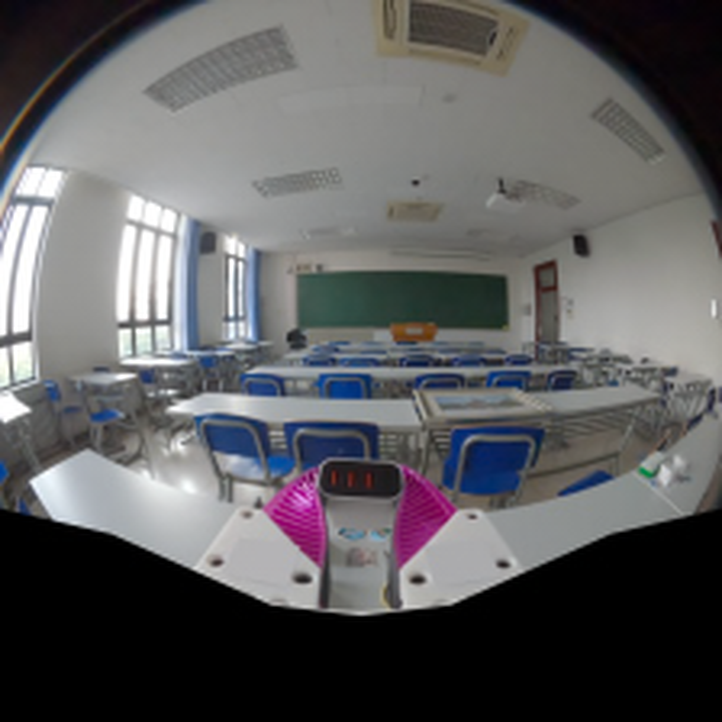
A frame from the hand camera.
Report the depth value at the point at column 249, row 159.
The point at column 249, row 159 is at a depth of 2.36 m.

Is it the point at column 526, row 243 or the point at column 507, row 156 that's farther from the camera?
In this photo, of the point at column 526, row 243 and the point at column 507, row 156, the more distant one is the point at column 526, row 243.

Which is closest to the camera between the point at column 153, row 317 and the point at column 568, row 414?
Of the two, the point at column 153, row 317 and the point at column 568, row 414, the one nearest the camera is the point at column 568, row 414.

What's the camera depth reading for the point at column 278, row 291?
The camera depth at the point at column 278, row 291 is 7.11 m.

